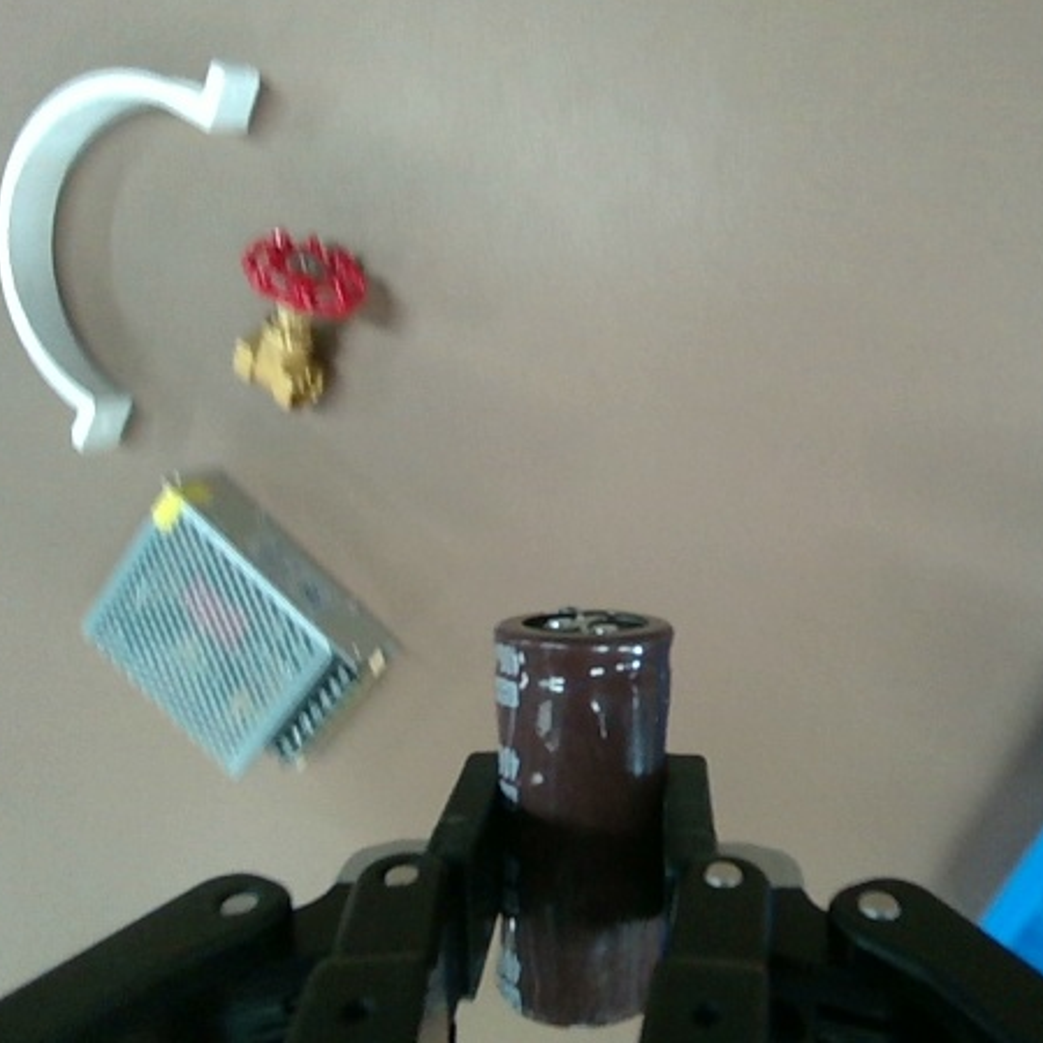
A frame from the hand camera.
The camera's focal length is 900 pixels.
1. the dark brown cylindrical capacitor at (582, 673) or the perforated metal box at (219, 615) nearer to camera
the dark brown cylindrical capacitor
